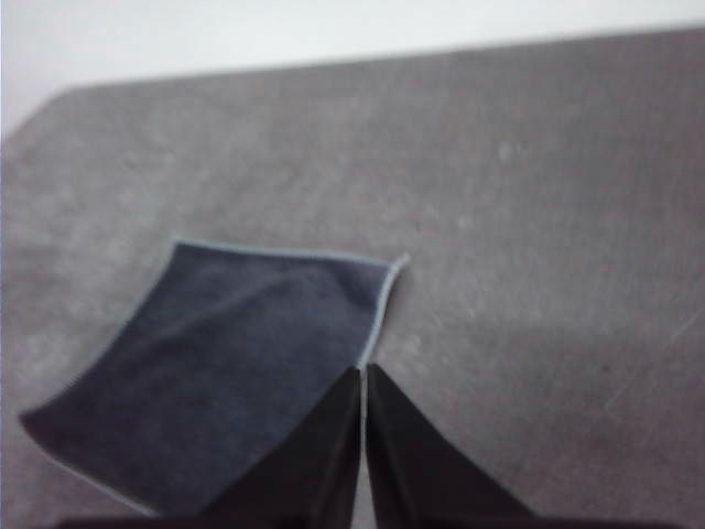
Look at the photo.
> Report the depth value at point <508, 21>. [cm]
The camera is 55.5 cm from point <508, 21>.
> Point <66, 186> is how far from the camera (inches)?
It's roughly 26.9 in from the lens.
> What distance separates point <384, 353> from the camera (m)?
About 0.367 m from the camera.
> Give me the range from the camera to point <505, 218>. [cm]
About 41.1 cm.
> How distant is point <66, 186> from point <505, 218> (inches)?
Best guess: 23.3 in.
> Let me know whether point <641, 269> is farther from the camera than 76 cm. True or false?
false
